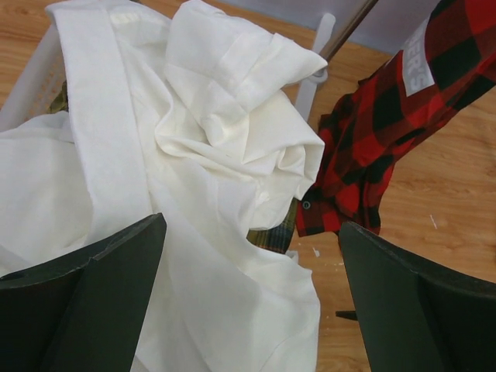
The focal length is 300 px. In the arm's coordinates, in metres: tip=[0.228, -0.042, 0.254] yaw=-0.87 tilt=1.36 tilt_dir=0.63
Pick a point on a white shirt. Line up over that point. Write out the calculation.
White shirt: at (210, 148)
Spot straight below the gripper: (225, 253)
Gap right in the image ≈ -0.017 m
Gap up in the image ≈ 0.079 m
Image right, in the arm's axes = (cos(yaw), sin(yaw)) = (cos(-0.87), sin(-0.87)) = (0.645, -0.764)
Image up, in the arm's axes = (-sin(yaw), cos(yaw)) = (0.764, 0.645)
Move = gap right × image right + gap up × image up = -0.017 × (0.645, -0.764) + 0.079 × (0.764, 0.645) = (0.049, 0.064) m
Goal = tip + move = (0.228, -0.042) + (0.049, 0.064) = (0.277, 0.022) m
Distance to move = √(0.049² + 0.064²) = 0.081 m
Lined up before the move (within 0.02 m)? 0.081 ≥ 0.02, so no
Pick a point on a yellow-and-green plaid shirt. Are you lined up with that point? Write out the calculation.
Yellow-and-green plaid shirt: at (275, 236)
Spot straight below the gripper: (225, 253)
Gap right in the image ≈ 0.057 m
Gap up in the image ≈ 0.035 m
Image right, in the arm's axes = (cos(yaw), sin(yaw)) = (cos(-0.87), sin(-0.87)) = (0.645, -0.764)
Image up, in the arm's axes = (-sin(yaw), cos(yaw)) = (0.764, 0.645)
Move = gap right × image right + gap up × image up = 0.057 × (0.645, -0.764) + 0.035 × (0.764, 0.645) = (0.064, -0.021) m
Goal = tip + move = (0.228, -0.042) + (0.064, -0.021) = (0.292, -0.063) m
Distance to move = √(0.064² + (-0.021)²) = 0.067 m
Lined up (within 0.02 m)? 0.067 ≥ 0.02, so no
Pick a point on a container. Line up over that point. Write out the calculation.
Container: at (31, 81)
Spot straight below the gripper: (225, 253)
Gap right in the image ≈ -0.187 m
Gap up in the image ≈ 0.169 m
Image right, in the arm's axes = (cos(yaw), sin(yaw)) = (cos(-0.87), sin(-0.87)) = (0.645, -0.764)
Image up, in the arm's axes = (-sin(yaw), cos(yaw)) = (0.764, 0.645)
Move = gap right × image right + gap up × image up = -0.187 × (0.645, -0.764) + 0.169 × (0.764, 0.645) = (0.009, 0.252) m
Goal = tip + move = (0.228, -0.042) + (0.009, 0.252) = (0.237, 0.210) m
Distance to move = √(0.009² + 0.252²) = 0.252 m
Lined up before the move (within 0.02 m)? 0.252 ≥ 0.02, so no
